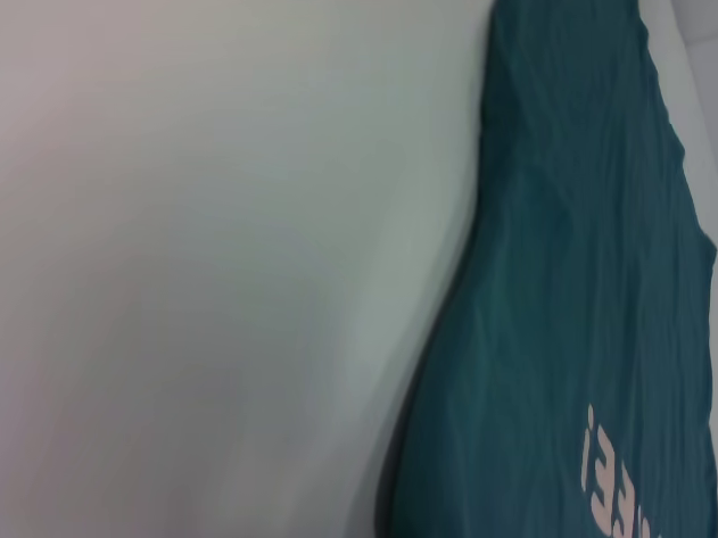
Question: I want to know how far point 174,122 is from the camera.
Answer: 15.4 cm

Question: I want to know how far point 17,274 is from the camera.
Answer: 11.9 cm

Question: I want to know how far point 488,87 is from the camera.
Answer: 32.2 cm

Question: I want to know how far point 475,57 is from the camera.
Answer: 31.8 cm

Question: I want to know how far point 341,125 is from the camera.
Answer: 21.4 cm

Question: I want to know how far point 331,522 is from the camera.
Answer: 18.2 cm

